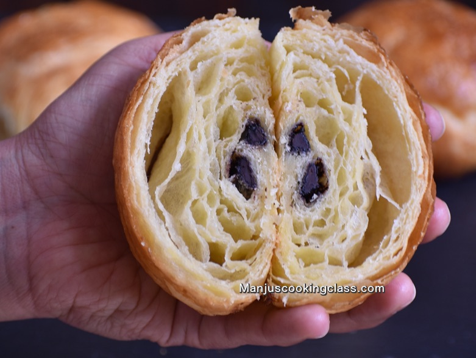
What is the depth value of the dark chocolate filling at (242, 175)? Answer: 33.3 centimeters.
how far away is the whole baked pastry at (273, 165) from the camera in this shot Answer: 33.4 centimeters.
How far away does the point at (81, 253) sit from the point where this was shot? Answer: 37.3 centimeters.
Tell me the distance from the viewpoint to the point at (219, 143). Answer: 33.4 centimeters.
